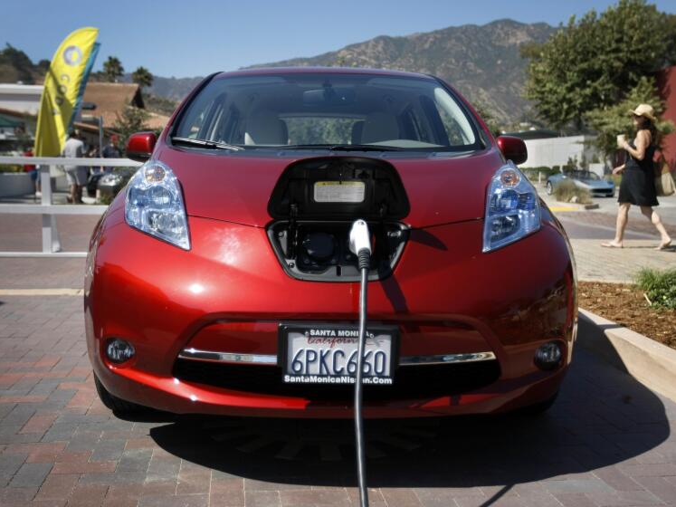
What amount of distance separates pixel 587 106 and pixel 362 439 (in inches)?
1988

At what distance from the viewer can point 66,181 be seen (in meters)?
28.7

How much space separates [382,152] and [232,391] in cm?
126

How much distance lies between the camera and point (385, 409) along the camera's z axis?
261 cm

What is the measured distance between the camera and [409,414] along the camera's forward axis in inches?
104

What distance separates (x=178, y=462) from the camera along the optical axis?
2920 mm

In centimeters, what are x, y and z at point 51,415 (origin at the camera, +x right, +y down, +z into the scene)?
(-131, 74, 340)

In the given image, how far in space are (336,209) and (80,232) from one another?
9.84 m

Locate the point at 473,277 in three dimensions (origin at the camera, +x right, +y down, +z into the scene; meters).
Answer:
(0.48, 0.08, 2.64)

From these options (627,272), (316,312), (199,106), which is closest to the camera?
(316,312)

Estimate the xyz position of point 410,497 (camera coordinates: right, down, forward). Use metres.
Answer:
(0.26, 0.86, 2.65)

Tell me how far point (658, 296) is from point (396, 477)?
343 centimetres

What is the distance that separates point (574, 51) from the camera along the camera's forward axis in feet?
160

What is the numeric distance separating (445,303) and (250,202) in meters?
0.80

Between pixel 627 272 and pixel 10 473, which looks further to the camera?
pixel 627 272

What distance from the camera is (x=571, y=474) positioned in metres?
2.91

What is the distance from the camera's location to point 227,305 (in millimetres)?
2508

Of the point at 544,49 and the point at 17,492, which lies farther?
the point at 544,49

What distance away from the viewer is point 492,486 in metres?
2.77

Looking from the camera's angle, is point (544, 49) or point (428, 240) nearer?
point (428, 240)

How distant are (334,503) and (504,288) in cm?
96

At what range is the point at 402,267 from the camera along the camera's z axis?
8.57ft

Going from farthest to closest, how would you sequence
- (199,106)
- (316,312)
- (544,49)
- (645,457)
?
(544,49) → (199,106) → (645,457) → (316,312)
